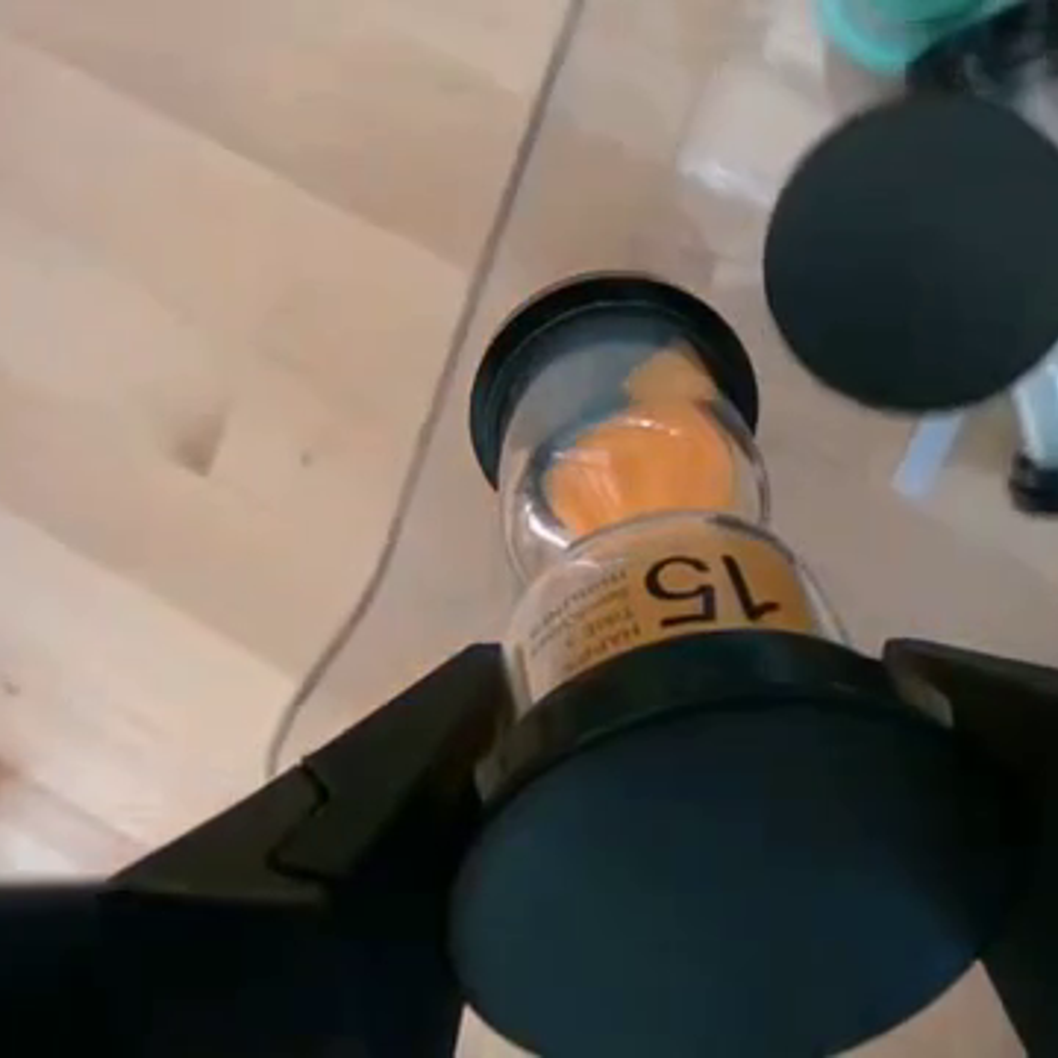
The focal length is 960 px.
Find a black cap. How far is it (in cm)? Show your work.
Position in the image: (933, 224)
Endpoints: (818, 145), (1036, 363)
Apparent size = √((1036 - 818)² + (363 - 145)²) = 308 px
True size ≈ 4.5 cm
Depth = focal length × true size / apparent size = 960 × 4.5 / 308 = 14.0 cm
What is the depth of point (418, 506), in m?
0.282
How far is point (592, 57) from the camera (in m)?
0.241
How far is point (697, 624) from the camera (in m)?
0.077
